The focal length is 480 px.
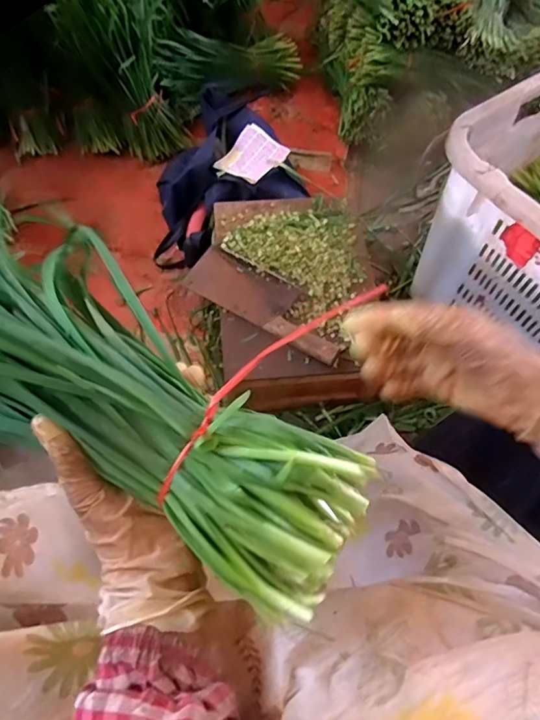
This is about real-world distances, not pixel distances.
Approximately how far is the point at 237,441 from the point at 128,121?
3.232 feet

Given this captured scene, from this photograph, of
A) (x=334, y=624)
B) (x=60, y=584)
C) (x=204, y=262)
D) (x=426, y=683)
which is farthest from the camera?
(x=204, y=262)

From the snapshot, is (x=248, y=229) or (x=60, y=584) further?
(x=248, y=229)

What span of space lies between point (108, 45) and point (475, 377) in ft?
3.08

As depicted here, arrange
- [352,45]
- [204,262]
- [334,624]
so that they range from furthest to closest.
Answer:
[352,45], [204,262], [334,624]

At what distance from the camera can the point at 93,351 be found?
29.0 centimetres

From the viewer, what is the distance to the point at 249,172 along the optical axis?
35.16 inches

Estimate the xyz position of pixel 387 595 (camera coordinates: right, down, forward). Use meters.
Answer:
(0.082, 0.164, 0.332)

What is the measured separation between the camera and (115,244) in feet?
3.29

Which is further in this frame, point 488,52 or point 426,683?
point 488,52

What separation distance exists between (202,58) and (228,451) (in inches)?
44.25

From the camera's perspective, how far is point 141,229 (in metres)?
1.02

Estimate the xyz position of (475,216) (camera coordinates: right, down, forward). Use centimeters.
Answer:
(29.2, -20.3, 67.8)

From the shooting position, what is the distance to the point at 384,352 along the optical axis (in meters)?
0.38

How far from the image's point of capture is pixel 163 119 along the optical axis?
3.486 ft

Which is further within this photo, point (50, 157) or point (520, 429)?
point (50, 157)

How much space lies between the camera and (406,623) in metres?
0.31

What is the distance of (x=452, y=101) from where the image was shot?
1017mm

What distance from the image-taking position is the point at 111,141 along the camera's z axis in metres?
1.11

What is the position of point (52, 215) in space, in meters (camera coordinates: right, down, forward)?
(-0.479, -0.320, 1.053)

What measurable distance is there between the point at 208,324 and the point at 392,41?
68.1cm

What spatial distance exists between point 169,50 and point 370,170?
1.718 ft

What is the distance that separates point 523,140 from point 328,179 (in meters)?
0.43
